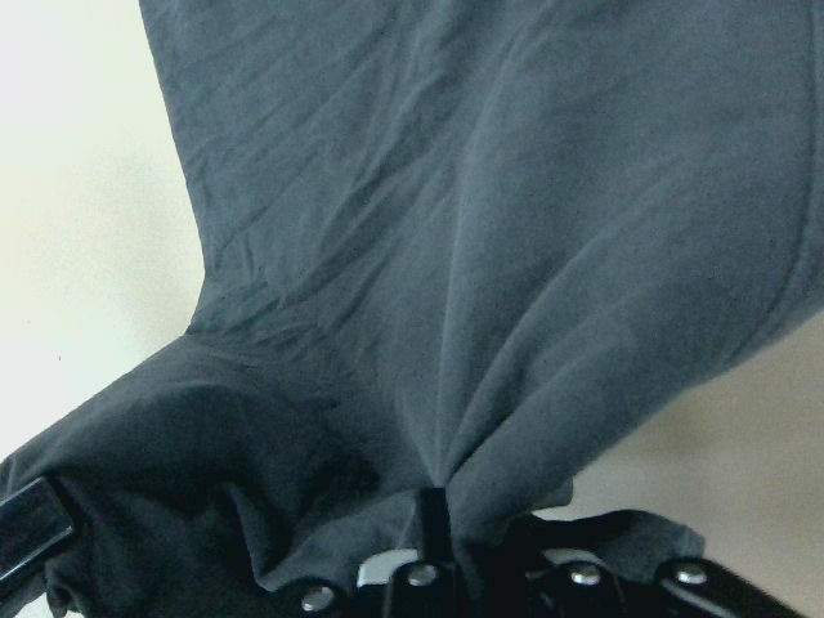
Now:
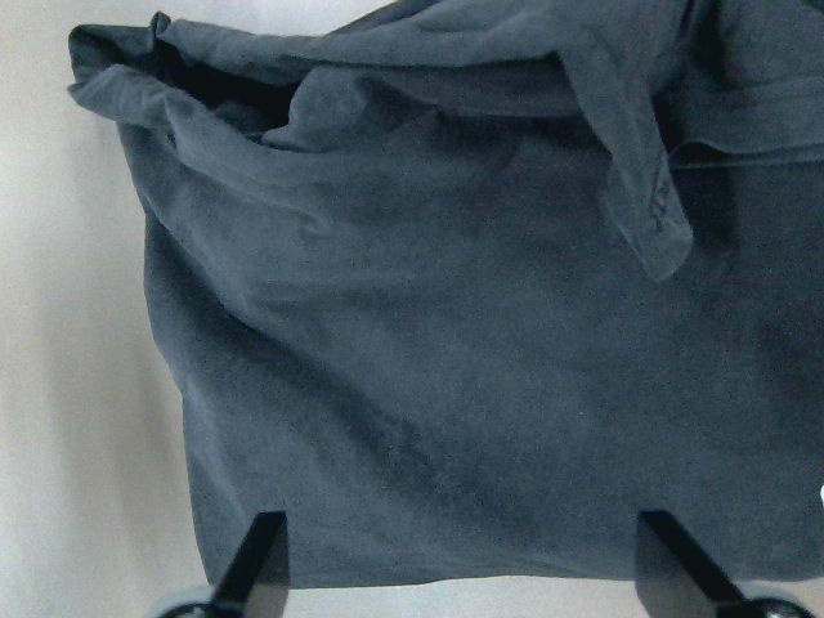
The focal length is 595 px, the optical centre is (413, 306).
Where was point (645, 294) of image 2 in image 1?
out of view
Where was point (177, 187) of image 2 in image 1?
out of view
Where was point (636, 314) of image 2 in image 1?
out of view
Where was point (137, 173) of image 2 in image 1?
out of view
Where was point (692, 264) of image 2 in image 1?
out of view
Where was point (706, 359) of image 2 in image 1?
out of view
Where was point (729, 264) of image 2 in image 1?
out of view
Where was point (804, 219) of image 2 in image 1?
out of view
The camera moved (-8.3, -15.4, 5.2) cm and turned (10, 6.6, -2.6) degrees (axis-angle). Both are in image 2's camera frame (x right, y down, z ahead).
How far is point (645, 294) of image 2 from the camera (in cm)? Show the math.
Match in image 1: out of view, so can't triangulate
Depth by eye: about 24.5 cm
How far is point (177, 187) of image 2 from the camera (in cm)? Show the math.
Match in image 1: out of view, so can't triangulate
Depth by eye: about 30.5 cm
